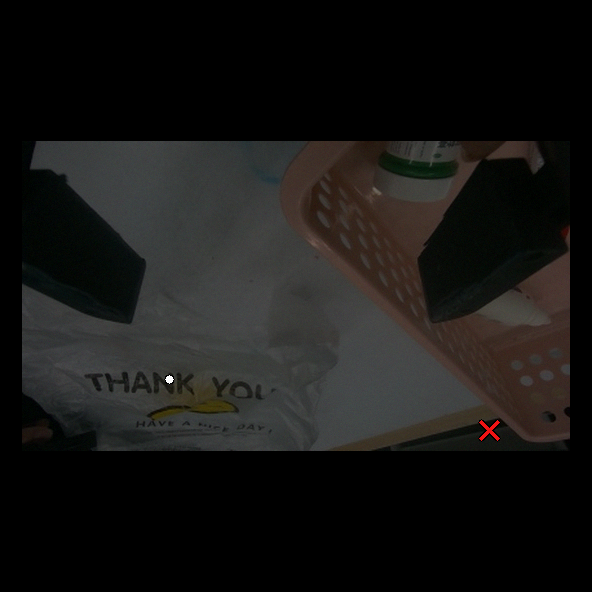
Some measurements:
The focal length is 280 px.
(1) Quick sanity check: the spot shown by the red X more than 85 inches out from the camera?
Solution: No
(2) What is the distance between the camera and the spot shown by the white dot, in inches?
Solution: 13.7 inches
